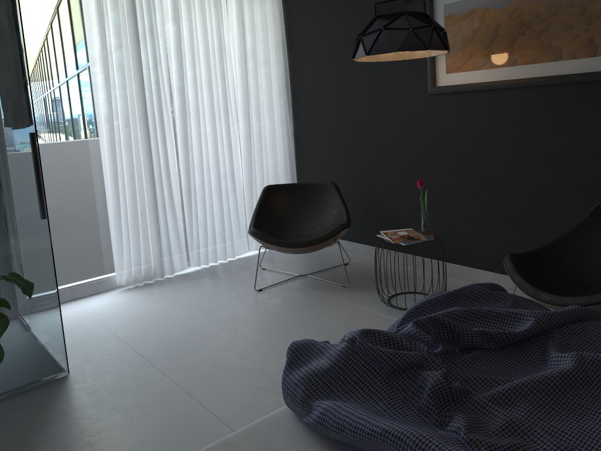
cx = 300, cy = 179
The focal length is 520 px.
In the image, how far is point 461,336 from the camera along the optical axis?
1.53 metres

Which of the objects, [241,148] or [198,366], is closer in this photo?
[198,366]

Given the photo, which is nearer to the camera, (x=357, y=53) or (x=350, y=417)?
(x=350, y=417)

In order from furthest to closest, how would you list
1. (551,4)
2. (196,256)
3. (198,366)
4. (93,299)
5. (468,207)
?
(196,256) > (93,299) > (468,207) > (551,4) > (198,366)

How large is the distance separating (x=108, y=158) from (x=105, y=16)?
1.05m

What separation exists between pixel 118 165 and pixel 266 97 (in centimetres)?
151

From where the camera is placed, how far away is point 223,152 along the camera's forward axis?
178 inches

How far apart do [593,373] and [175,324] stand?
8.24 feet

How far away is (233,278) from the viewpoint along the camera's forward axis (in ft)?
13.6

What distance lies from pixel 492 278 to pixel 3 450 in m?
2.93

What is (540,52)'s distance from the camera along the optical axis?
10.1 ft

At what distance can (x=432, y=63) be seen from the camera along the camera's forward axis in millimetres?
3646

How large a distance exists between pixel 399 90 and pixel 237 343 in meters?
2.19

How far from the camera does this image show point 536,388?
1.31 metres

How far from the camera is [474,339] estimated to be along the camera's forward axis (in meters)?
1.52

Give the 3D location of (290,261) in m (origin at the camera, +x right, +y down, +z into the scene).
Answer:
(-0.09, 0.71, 4.49)

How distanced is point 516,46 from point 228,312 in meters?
2.49

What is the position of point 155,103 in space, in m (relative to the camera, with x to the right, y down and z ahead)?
(-1.15, -0.60, 4.14)

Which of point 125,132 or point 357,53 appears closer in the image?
point 357,53

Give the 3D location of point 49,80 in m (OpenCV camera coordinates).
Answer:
(-1.81, -0.71, 3.73)

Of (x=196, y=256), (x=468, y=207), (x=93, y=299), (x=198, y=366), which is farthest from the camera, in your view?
(x=196, y=256)

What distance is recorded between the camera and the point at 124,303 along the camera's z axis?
3731 mm

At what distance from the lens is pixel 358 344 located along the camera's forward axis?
141cm
